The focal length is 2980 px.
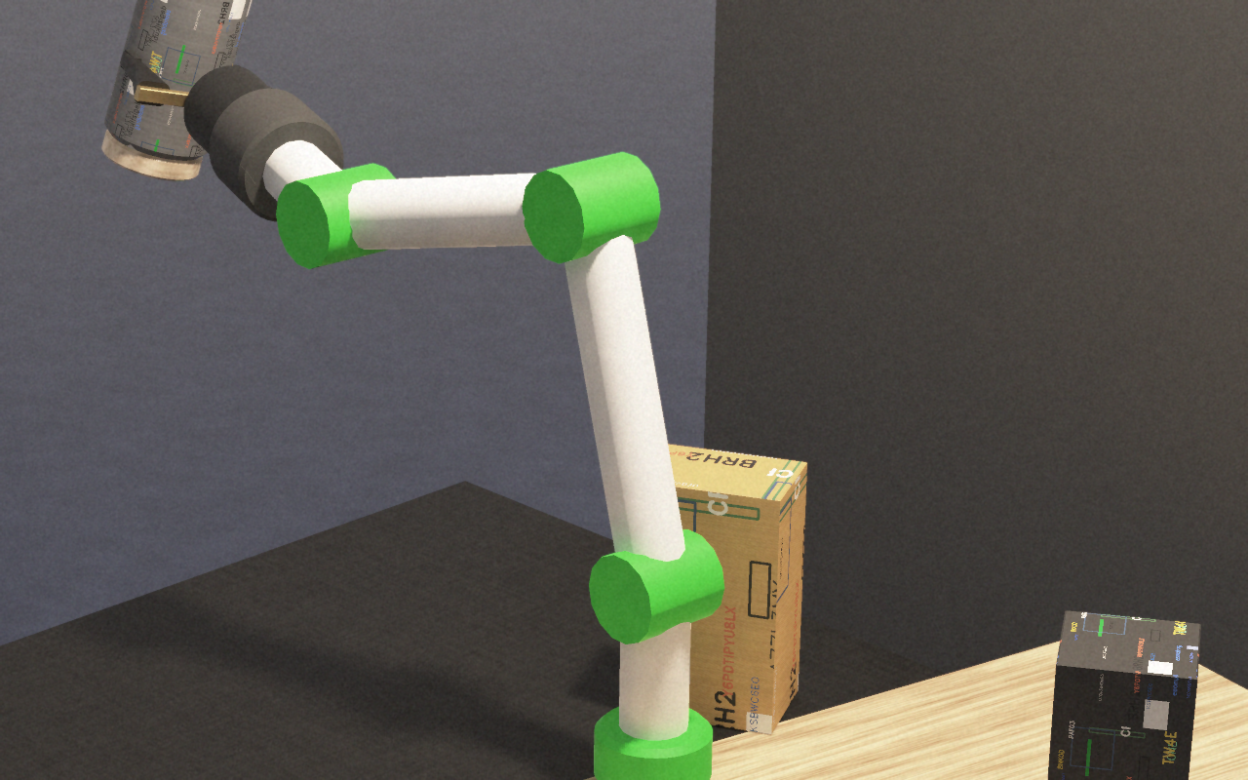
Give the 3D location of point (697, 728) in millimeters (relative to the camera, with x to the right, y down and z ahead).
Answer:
(44, 200, 1761)

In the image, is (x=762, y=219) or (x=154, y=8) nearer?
(x=154, y=8)

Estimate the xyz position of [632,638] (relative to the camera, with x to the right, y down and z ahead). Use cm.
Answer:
(0.5, 14.3, 171.4)

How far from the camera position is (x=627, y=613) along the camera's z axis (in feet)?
5.619

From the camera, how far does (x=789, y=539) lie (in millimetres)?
1812

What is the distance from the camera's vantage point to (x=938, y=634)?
2.293m

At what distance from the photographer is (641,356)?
1.698 meters

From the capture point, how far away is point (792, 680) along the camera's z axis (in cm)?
186.8

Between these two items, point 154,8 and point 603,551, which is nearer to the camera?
point 154,8

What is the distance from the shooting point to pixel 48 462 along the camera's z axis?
12.865 feet

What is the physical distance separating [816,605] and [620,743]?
0.657 metres

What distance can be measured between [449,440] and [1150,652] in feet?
8.495

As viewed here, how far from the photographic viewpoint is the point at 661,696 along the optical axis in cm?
173.6

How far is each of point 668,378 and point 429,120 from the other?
56.78 inches

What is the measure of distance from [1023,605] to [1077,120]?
0.379 metres

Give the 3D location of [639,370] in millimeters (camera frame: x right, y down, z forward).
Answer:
(9, -11, 1698)

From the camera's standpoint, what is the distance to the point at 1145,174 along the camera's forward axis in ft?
6.736

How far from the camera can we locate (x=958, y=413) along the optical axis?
2.225 metres

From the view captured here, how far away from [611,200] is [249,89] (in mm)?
321

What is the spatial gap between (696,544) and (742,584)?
0.082 meters

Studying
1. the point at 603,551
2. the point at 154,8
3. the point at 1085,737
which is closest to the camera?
the point at 1085,737

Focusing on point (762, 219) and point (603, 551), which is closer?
point (603, 551)

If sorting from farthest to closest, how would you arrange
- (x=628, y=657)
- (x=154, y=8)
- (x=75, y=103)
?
(x=75, y=103) > (x=154, y=8) > (x=628, y=657)
